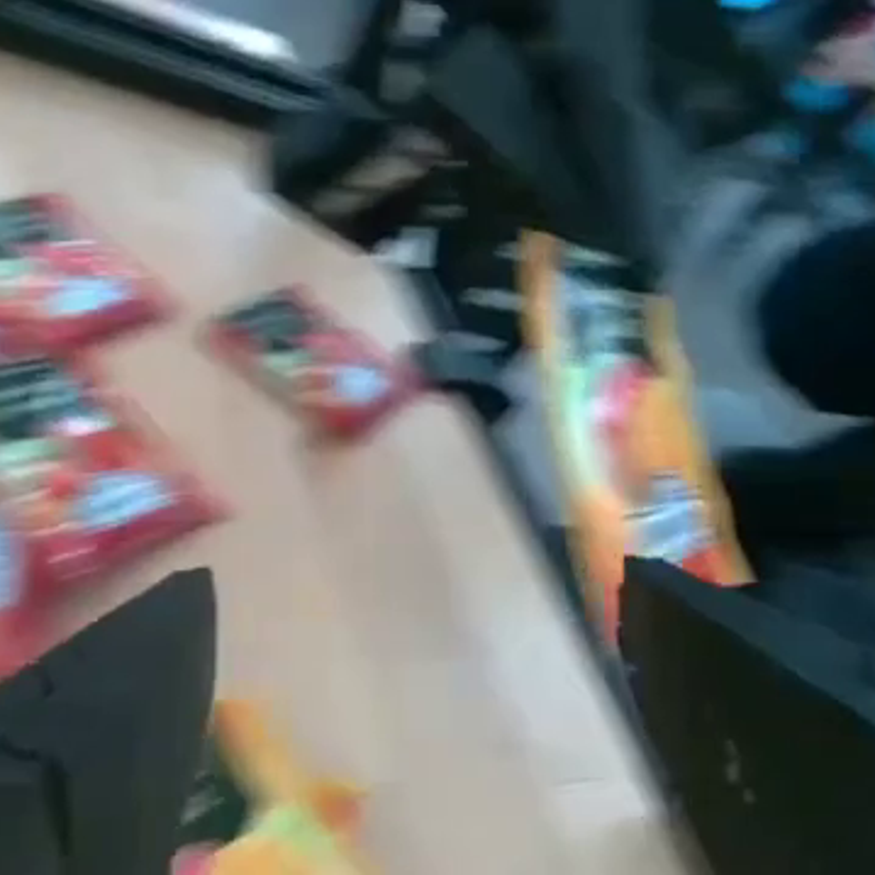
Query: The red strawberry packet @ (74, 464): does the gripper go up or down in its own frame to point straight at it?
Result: Down.
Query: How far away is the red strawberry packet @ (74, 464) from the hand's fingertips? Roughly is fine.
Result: 15 centimeters.
